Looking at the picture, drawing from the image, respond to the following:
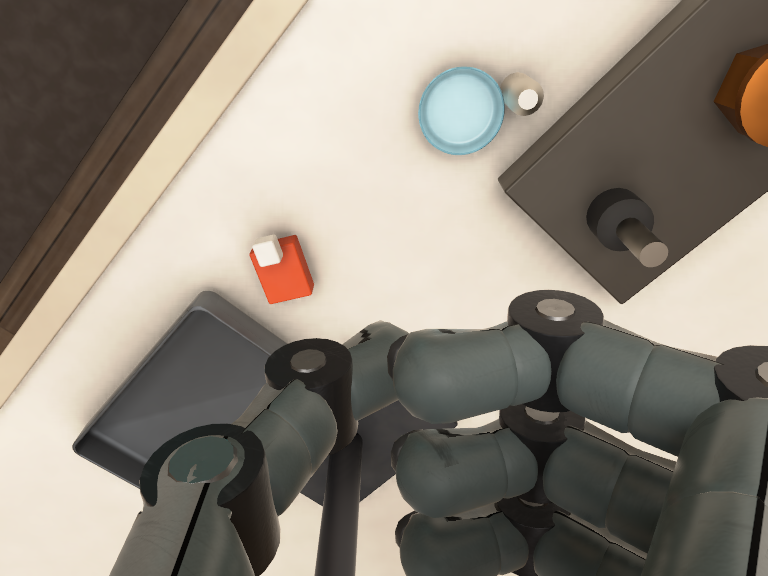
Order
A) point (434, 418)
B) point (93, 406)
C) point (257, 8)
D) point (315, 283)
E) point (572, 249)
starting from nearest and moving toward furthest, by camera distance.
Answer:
1. point (434, 418)
2. point (257, 8)
3. point (572, 249)
4. point (315, 283)
5. point (93, 406)

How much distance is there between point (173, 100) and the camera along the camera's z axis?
1.31 meters

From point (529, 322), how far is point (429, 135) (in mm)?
316

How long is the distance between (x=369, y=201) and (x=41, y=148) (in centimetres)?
127.0

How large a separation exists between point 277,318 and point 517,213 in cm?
20.6

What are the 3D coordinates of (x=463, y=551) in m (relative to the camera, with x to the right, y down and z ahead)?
(0.013, 0.044, 0.095)

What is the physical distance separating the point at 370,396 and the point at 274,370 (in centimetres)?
1.9

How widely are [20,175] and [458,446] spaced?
1.61 metres

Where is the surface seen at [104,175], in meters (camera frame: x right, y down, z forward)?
(-0.688, -0.277, 1.392)

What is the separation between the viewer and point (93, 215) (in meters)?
1.44

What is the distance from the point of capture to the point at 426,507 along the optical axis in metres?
0.09

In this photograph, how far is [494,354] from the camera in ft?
0.25

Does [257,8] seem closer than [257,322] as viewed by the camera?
Yes

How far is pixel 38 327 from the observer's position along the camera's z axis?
46.0 centimetres

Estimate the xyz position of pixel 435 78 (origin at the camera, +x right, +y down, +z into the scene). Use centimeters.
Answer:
(3.3, -13.2, 35.7)

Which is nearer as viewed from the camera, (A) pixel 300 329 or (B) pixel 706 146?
(B) pixel 706 146

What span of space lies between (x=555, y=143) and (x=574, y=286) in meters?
0.13

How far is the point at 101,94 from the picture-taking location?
1294 mm

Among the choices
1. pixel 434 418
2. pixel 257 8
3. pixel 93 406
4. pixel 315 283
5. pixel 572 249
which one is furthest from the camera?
pixel 93 406

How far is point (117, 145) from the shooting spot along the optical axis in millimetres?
1357

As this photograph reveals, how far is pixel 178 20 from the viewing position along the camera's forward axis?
1.23 meters

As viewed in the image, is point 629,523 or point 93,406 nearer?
point 629,523

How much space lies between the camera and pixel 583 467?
0.08m
